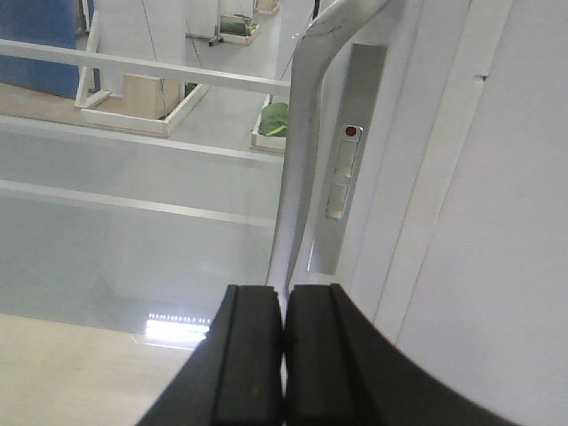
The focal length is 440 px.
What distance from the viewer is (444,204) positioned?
1.282 feet

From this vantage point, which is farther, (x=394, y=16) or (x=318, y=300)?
(x=394, y=16)

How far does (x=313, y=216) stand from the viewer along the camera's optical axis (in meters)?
0.386

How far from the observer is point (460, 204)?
0.390 meters

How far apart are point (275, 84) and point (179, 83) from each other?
0.086m

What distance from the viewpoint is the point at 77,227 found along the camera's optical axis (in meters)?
0.420

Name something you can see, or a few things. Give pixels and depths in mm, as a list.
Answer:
- pull handle (296, 159): 331 mm

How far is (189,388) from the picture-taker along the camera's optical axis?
77 mm

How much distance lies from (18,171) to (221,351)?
388 mm

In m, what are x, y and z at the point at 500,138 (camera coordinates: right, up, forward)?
(0.179, 0.050, 0.362)

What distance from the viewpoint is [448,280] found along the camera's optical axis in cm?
43.0

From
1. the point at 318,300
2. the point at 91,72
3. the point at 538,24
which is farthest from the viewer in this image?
the point at 91,72

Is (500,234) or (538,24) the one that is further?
(500,234)

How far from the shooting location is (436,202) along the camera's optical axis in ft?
1.276

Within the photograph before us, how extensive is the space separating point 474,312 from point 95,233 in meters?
0.383

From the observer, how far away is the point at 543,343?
0.474 m

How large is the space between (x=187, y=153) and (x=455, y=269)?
277mm

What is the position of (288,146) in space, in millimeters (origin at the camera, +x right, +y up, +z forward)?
(5, 40, 333)
